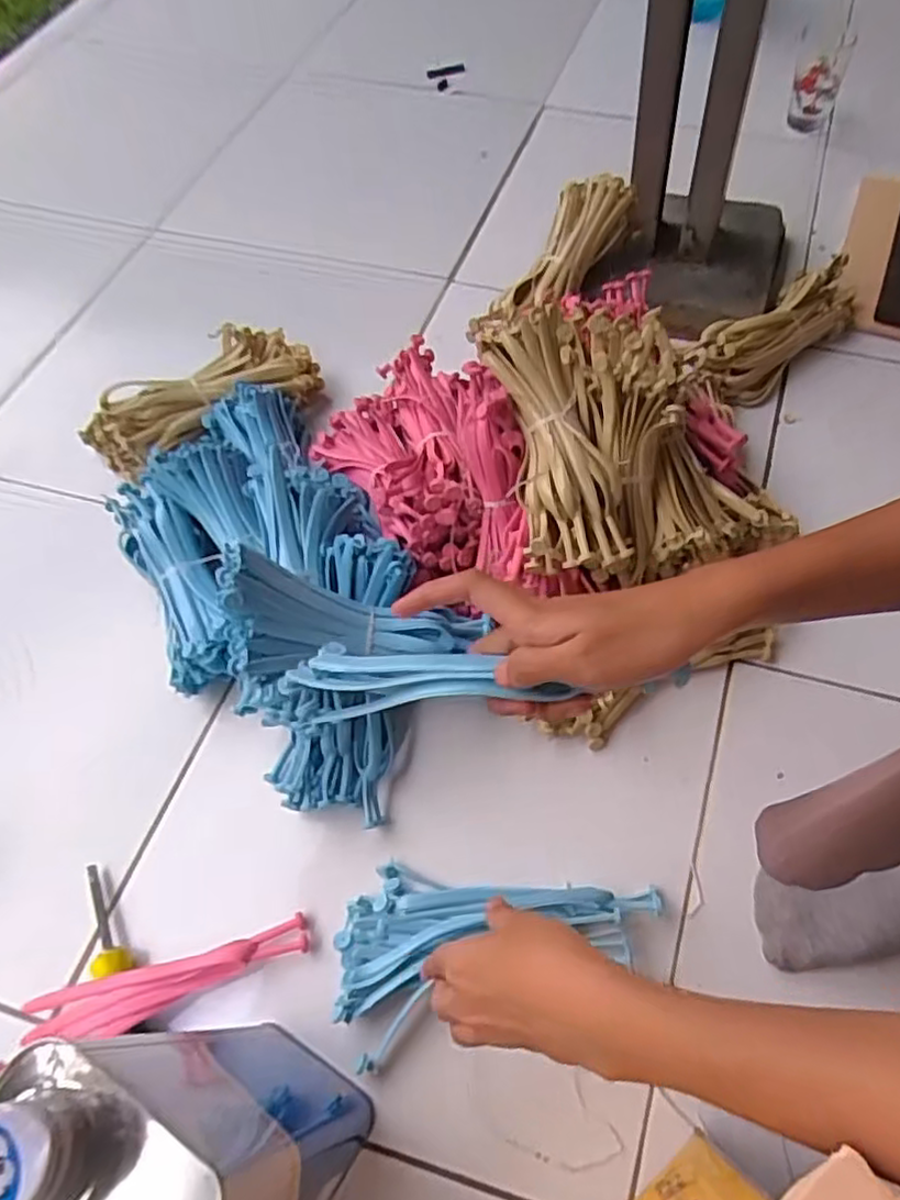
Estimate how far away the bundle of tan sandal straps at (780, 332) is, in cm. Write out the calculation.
Edge pixels: (691, 380), (853, 293)
Actual size ≈ 19.2 cm
Apparent size = √((853 − 691)² + (380 − 293)²) = 184 px
Focal length ≈ 730 px
Distance = focal length × actual size ÷ apparent size = 730 × 19.2 ÷ 184 = 76.2 cm
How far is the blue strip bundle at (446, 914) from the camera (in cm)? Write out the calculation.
Edge pixels: (346, 1025), (658, 889)
Actual size ≈ 23.5 cm
Apparent size = √((658 − 346)² + (1025 − 889)²) = 340 px
Distance = focal length × actual size ÷ apparent size = 730 × 23.5 ÷ 340 = 50.5 cm
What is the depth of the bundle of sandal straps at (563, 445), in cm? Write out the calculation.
Edge pixels: (524, 310), (592, 585)
Actual size ≈ 21.0 cm
Apparent size = √((592 − 524)² + (585 − 310)²) = 283 px
Distance = focal length × actual size ÷ apparent size = 730 × 21.0 ÷ 283 = 54.2 cm
